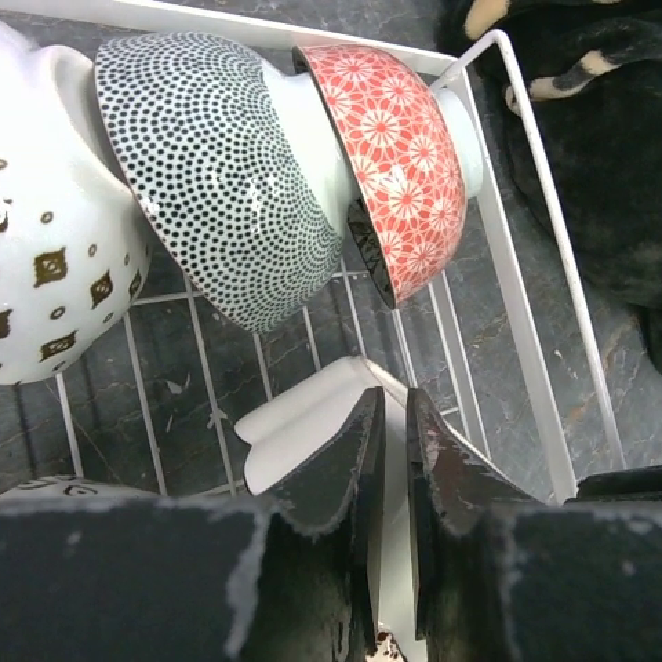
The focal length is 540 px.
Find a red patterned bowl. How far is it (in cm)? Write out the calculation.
Location: (388, 117)
Edge pixels: (367, 47), (442, 268)
Span in pixels = sqrt((442 - 367)**2 + (268 - 47)**2) = 233 px
Physical span ~ 8.8 cm
Depth = focal length * physical span / span in pixels = 540 * 8.8 / 233 = 20.4 cm
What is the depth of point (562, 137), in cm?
35.7
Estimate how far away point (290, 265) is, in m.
0.183
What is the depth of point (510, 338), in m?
0.401
